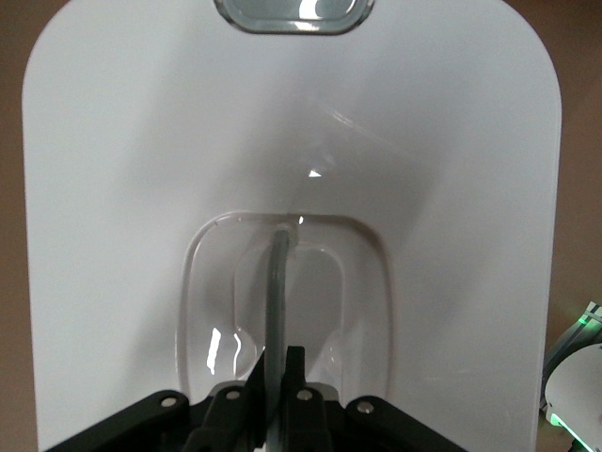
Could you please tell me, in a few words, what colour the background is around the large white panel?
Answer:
Plain brown.
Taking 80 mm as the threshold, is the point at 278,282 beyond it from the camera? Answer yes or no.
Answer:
Yes
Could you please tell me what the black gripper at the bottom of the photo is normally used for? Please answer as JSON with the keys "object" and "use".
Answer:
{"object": "black gripper", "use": "grasping and holding objects"}
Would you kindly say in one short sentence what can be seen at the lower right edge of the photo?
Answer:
It is a rounded white device, partly out of view, with a glowing green light and cables near it.
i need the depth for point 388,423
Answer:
The distance from the camera to point 388,423 is 102 mm.
